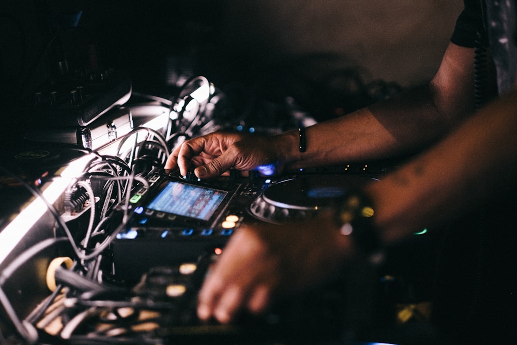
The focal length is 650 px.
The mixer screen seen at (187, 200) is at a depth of 40.4 inches.
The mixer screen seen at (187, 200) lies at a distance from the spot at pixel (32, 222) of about 9.2 inches.
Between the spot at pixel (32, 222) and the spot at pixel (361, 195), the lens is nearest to the spot at pixel (361, 195).
